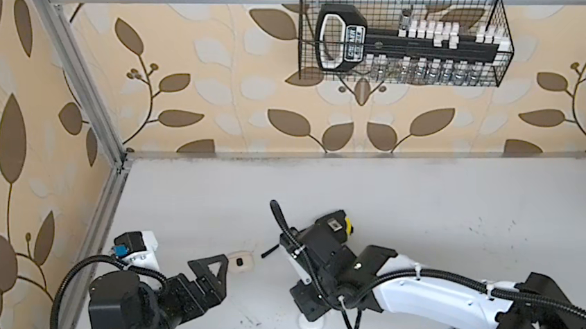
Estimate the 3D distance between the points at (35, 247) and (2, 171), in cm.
16.6
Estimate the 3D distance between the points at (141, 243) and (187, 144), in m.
0.595
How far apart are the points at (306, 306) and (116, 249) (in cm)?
29.9
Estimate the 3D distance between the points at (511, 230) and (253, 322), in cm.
57.1
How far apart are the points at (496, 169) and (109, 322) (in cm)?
93.5
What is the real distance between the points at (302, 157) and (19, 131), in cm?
58.4
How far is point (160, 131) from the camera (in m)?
1.210
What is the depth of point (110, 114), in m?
1.177
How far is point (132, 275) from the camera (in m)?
0.600
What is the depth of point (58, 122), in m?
1.034
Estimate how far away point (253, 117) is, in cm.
117.6
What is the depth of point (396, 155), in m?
1.259
